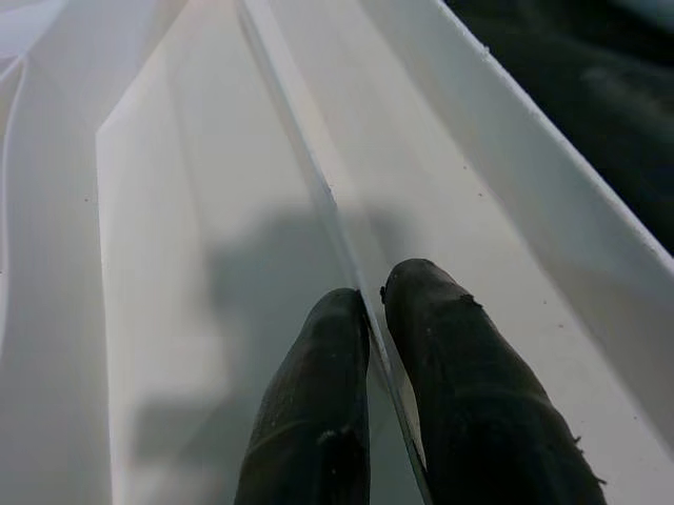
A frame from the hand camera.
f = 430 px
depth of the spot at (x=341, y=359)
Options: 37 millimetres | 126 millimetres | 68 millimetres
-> 68 millimetres
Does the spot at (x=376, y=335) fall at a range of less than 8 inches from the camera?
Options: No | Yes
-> Yes
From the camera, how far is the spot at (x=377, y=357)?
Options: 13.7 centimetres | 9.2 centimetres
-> 9.2 centimetres
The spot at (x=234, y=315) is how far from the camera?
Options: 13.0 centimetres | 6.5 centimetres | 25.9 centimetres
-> 13.0 centimetres
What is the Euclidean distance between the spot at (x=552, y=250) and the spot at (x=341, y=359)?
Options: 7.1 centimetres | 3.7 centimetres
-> 7.1 centimetres
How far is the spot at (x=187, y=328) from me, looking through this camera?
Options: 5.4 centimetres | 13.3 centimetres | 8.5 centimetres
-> 13.3 centimetres
